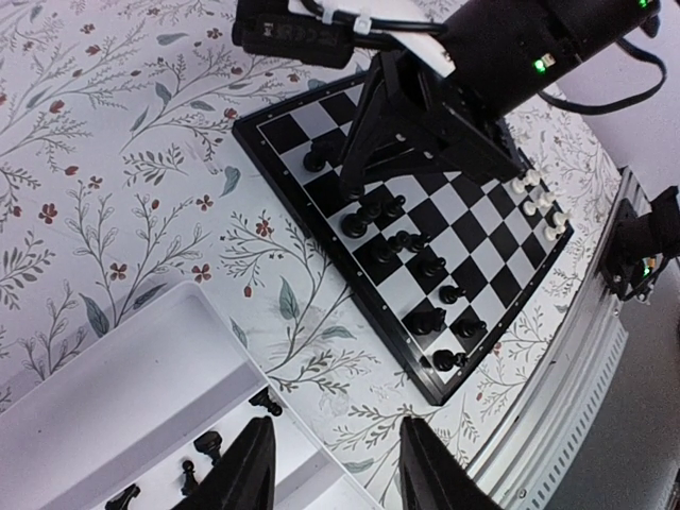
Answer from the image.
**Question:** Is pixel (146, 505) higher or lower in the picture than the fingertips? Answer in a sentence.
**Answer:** Pixel (146, 505) is lower in the picture.

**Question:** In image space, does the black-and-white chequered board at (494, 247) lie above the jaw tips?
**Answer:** Yes.

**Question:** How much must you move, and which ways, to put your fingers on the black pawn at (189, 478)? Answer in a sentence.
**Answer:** 9.7 centimeters to the left, 13.1 centimeters down and 4.6 centimeters forward to get there.

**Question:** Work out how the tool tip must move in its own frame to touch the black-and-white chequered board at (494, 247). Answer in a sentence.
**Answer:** In the gripper frame, the offset from the fingertips to the black-and-white chequered board at (494, 247) is 14.7 centimeters to the right, 4.8 centimeters down and 22.8 centimeters forward.

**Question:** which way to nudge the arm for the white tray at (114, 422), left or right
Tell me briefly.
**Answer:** Left, that's it.

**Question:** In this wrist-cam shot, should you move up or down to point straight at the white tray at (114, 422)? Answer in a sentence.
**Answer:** Move down in the image.

